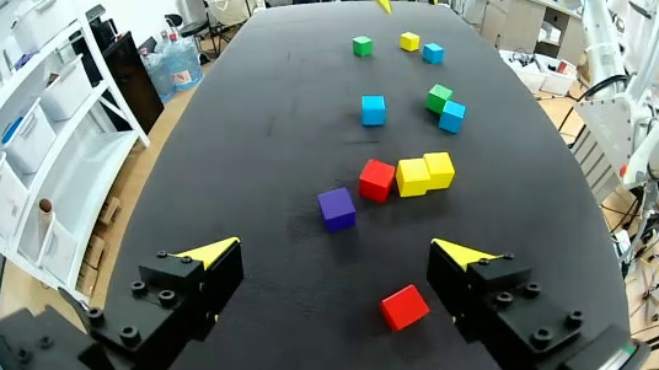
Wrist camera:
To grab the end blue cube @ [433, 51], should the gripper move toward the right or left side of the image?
right
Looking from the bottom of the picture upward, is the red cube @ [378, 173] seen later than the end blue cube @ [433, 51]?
no
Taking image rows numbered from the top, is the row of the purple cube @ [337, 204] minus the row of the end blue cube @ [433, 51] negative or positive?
positive
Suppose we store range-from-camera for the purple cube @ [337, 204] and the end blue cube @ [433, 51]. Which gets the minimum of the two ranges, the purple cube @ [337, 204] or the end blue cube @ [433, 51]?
the purple cube
